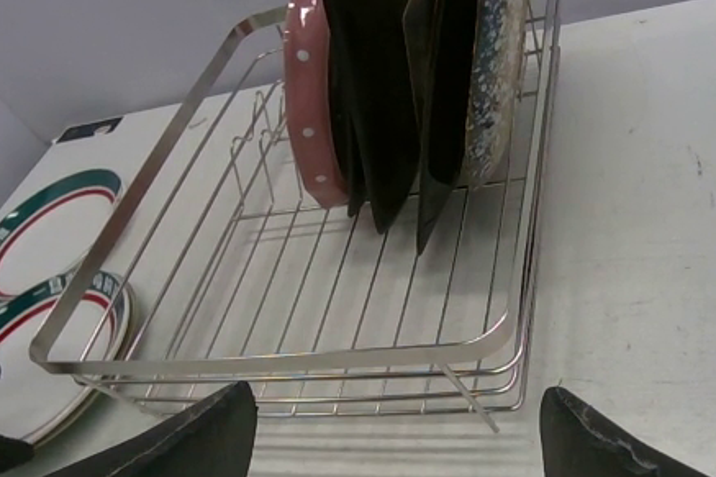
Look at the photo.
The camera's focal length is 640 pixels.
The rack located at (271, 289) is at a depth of 529 millimeters.
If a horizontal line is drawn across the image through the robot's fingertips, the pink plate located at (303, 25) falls above it.
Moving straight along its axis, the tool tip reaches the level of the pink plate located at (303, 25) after 316 millimeters.
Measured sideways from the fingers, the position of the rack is 121 millimeters to the left.
